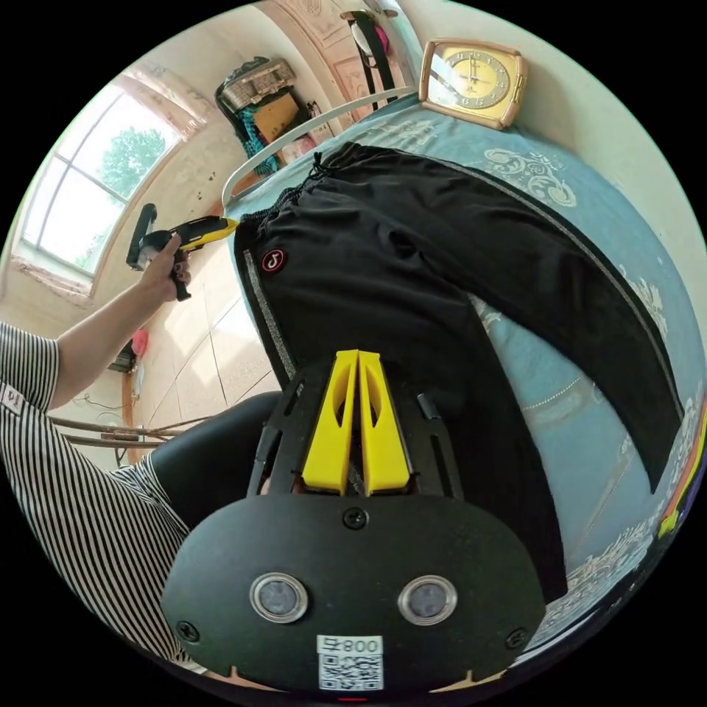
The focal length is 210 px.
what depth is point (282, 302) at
39.9 cm
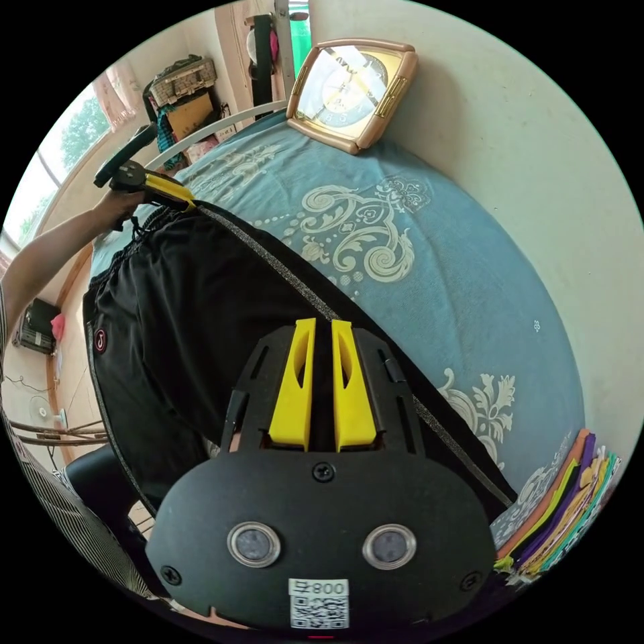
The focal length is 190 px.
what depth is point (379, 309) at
30.7 cm
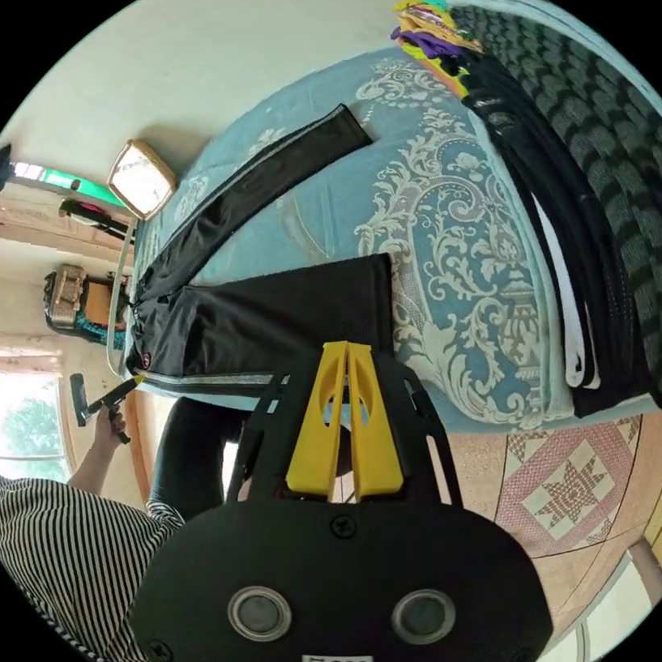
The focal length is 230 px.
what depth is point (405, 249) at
33.5 cm
